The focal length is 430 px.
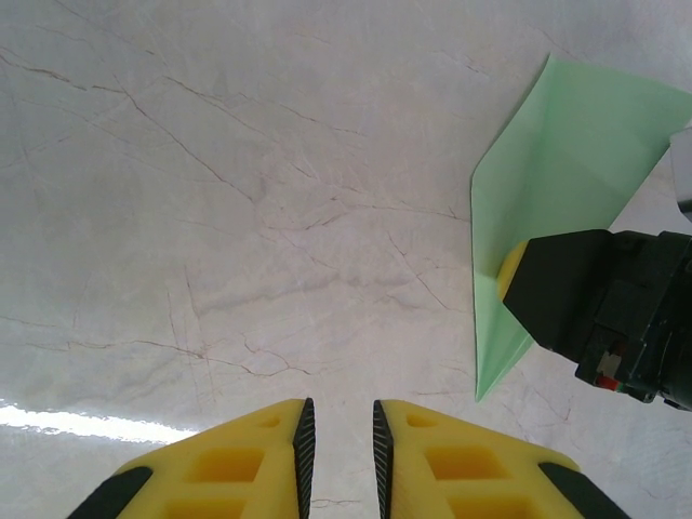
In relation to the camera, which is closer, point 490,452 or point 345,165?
point 490,452

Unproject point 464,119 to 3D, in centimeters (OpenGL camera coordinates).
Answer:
(6.8, 7.7, -23.0)

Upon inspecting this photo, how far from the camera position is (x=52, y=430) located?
15.0 cm

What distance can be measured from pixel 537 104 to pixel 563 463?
0.248 m

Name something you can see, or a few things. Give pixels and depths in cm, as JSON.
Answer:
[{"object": "plane", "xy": [557, 173], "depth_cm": 27.2}]

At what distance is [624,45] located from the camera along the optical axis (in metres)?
0.295

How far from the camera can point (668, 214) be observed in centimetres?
35.2

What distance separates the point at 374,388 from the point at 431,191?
10.7 centimetres

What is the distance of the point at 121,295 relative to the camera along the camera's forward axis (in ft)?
0.514

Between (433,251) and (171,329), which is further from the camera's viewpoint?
(433,251)

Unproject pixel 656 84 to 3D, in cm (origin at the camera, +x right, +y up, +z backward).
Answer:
(23.9, 13.3, -31.7)

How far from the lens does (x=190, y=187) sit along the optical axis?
0.540 ft

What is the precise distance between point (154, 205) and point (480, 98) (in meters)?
0.180

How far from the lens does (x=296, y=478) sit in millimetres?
71

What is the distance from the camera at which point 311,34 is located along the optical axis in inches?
7.16

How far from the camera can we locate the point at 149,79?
0.504ft

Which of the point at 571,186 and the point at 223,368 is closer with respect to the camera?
the point at 223,368
